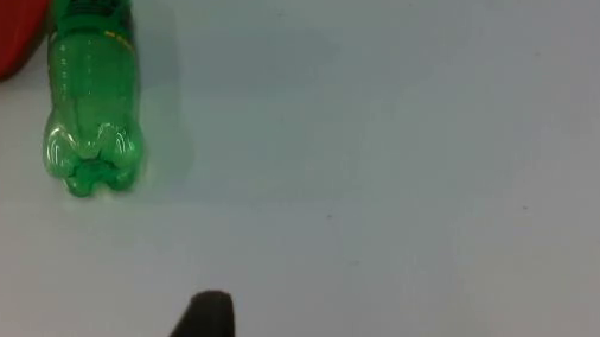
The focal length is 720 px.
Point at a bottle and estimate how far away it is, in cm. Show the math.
Pixel: (91, 140)
Edge pixels: (49, 65), (136, 65)
Size in the image = 136 − 49 = 87 px
Actual size ≈ 5.8 cm
Distance = focal length × actual size / size in the image = 720 × 5.8 / 87 = 48.0 cm
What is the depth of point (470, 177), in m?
0.481
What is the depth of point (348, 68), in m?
0.547
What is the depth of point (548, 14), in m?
0.583
